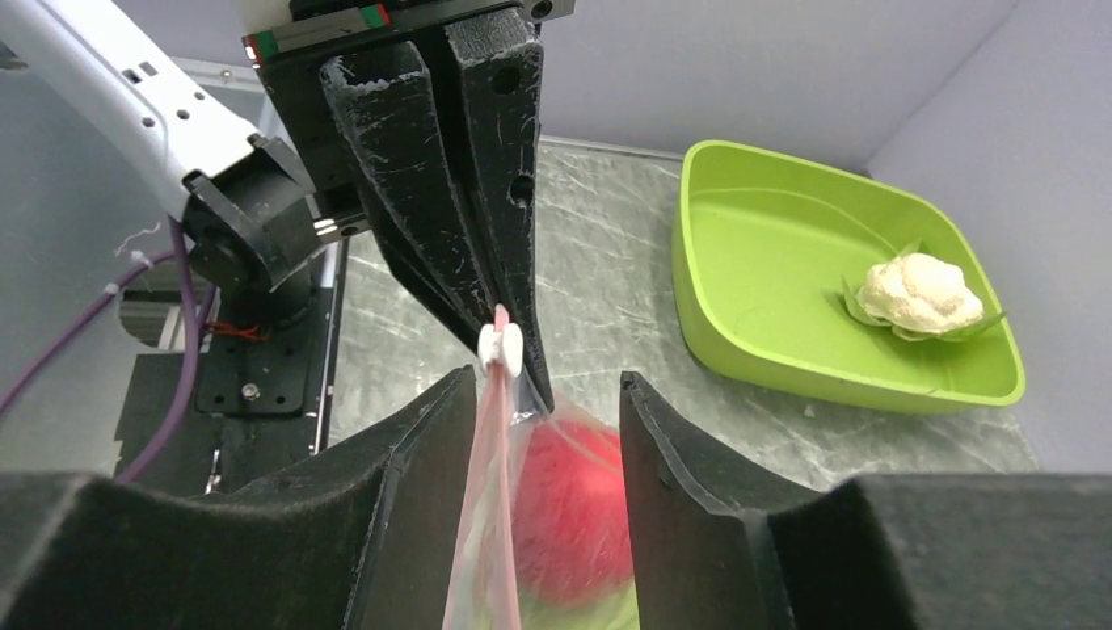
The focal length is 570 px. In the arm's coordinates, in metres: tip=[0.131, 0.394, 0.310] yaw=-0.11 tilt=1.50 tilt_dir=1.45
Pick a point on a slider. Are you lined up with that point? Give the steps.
Slider: at (501, 348)
Where the gripper would land, going straight down: (518, 436)
Error right in the image ≈ -0.011 m
Error up in the image ≈ 0.014 m
Image right, in the arm's axes = (cos(yaw), sin(yaw)) = (cos(-0.11), sin(-0.11)) = (0.994, -0.110)
Image up, in the arm's axes = (-sin(yaw), cos(yaw)) = (0.110, 0.994)
Move = error right · image right + error up · image up = -0.011 · (0.994, -0.110) + 0.014 · (0.110, 0.994) = (-0.009, 0.015) m
Target = tip + move = (0.131, 0.394) + (-0.009, 0.015) = (0.122, 0.409) m
Distance to move = √((-0.009)² + 0.015²) = 0.017 m
Lined up (within 0.02 m)? 0.017 < 0.02, so yes
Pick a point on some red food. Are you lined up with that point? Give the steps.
Red food: at (571, 505)
Where the gripper would land, going straight down: (518, 436)
Error right in the image ≈ 0.031 m
Error up in the image ≈ -0.004 m
Image right, in the arm's axes = (cos(yaw), sin(yaw)) = (cos(-0.11), sin(-0.11)) = (0.994, -0.110)
Image up, in the arm's axes = (-sin(yaw), cos(yaw)) = (0.110, 0.994)
Move = error right · image right + error up · image up = 0.031 · (0.994, -0.110) + (-0.004) · (0.110, 0.994) = (0.030, -0.007) m
Target = tip + move = (0.131, 0.394) + (0.030, -0.007) = (0.161, 0.387) m
Distance to move = √(0.030² + (-0.007)²) = 0.031 m
Lined up (within 0.02 m)? 0.031 ≥ 0.02, so no
